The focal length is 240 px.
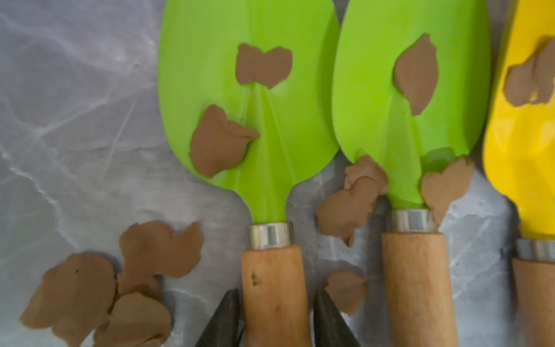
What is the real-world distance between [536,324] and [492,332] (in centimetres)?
2.3

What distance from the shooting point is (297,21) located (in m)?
0.092

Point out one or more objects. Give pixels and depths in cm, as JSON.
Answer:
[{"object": "grey marble tabletop", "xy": [44, 106], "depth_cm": 9.0}]

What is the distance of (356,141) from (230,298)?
0.073 meters

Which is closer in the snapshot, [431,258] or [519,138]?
[431,258]

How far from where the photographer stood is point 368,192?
0.097 m

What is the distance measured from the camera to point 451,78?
104 millimetres

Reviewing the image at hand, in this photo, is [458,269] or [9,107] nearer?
[9,107]

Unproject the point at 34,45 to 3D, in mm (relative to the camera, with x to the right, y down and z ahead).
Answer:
(-92, -46, 90)

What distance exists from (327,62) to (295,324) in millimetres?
89

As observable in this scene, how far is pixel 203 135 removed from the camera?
87 millimetres

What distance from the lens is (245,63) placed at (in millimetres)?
92

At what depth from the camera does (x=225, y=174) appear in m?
0.091

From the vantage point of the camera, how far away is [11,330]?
90mm

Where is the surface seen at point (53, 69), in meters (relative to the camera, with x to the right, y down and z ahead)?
(-0.086, -0.037, 0.091)

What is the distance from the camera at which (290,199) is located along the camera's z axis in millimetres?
101

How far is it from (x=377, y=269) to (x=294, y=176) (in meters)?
0.053
